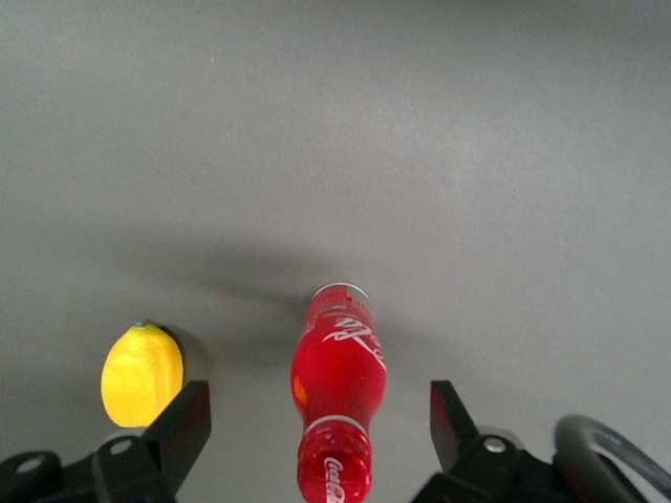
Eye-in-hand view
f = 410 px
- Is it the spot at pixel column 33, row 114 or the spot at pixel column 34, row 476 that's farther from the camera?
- The spot at pixel column 33, row 114
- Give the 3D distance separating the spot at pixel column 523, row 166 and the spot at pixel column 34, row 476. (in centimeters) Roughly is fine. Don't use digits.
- Thirty-one centimetres
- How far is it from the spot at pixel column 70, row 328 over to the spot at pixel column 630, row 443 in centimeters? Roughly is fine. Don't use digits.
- Forty-six centimetres
